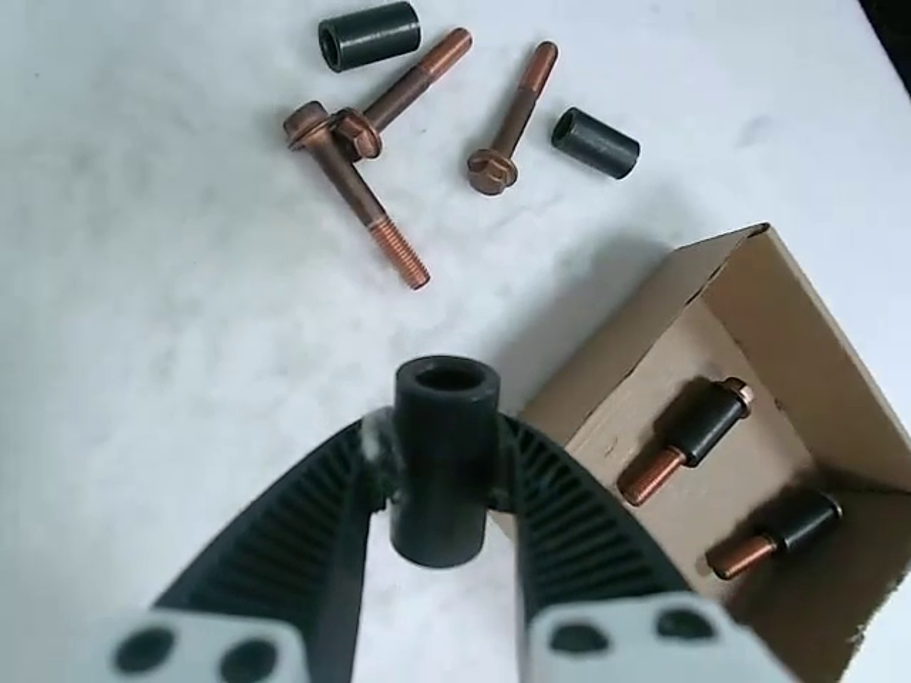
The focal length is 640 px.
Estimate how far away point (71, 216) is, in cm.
20.1
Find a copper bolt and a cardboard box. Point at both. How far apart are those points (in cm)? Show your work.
Copper bolt: pixel (308, 127), depth ≈ 22.2 cm
Cardboard box: pixel (729, 306), depth ≈ 29.1 cm
Difference across the image ≈ 18.3 cm
Depth difference = 29.1 − 22.2 = 6.9 cm
Total distance = √(difference across the image² + depth difference²) = √(18.3² + 6.9²) = 19.6 cm
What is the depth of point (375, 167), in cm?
24.9
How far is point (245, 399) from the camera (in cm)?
21.7
